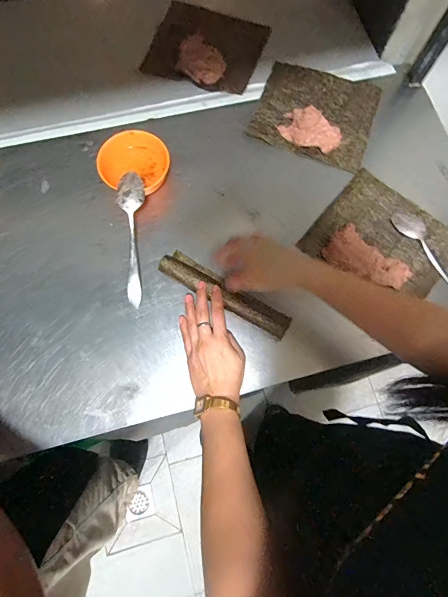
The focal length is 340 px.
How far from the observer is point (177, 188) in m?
0.55

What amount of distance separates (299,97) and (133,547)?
1364mm

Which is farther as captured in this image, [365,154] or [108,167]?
[365,154]

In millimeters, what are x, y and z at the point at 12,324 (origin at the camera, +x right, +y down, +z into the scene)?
(-301, 37, 481)

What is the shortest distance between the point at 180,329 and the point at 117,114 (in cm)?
40.6

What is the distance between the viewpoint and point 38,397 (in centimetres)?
45.8

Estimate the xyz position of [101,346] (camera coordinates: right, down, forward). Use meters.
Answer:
(-0.176, 0.069, 0.485)

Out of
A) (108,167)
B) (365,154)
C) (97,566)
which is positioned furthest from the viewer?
(97,566)

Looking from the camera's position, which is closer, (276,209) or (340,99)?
(276,209)

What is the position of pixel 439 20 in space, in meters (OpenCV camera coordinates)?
(0.367, -0.475, 0.577)

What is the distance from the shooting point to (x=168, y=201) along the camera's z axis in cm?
54.7

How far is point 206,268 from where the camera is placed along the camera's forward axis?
0.52 metres

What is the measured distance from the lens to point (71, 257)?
0.52 metres

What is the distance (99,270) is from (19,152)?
0.25 m

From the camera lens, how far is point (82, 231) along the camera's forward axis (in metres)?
0.53

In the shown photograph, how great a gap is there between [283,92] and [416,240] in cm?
34.9

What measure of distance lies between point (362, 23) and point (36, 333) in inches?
30.01

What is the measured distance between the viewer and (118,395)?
0.47m

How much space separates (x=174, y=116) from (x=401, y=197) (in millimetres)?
408

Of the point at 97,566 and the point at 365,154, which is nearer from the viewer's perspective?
the point at 365,154

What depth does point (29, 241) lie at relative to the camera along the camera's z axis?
0.52 m

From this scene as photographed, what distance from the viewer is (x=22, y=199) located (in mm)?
540

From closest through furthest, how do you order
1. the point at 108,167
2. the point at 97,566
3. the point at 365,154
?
the point at 108,167, the point at 365,154, the point at 97,566
